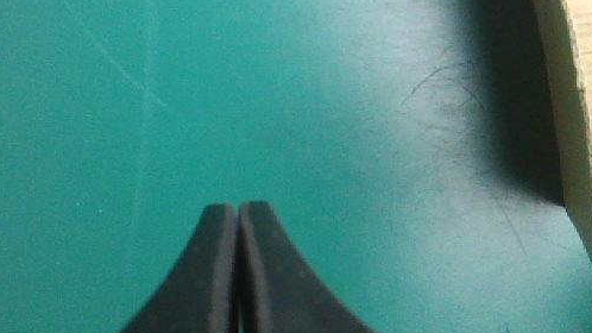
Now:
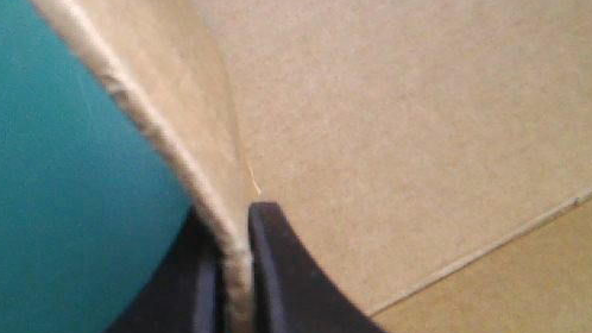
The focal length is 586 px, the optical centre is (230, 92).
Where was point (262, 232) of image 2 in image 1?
on the gripper
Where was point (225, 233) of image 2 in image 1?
moved
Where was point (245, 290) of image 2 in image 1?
moved
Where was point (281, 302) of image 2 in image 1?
on the gripper
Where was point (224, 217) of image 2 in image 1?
moved
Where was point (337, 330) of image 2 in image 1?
on the gripper
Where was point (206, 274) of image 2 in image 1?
on the gripper
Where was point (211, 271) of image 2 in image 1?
on the gripper
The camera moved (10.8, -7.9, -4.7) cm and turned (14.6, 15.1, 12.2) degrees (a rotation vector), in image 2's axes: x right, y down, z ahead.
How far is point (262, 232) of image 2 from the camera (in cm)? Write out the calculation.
Same point in image 1: it moves with the camera, so can't triangulate
Estimated depth ≈ 10.0 cm
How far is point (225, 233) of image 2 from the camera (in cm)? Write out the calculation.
Same point in image 1: it moved, so can't triangulate
Estimated depth ≈ 9.2 cm
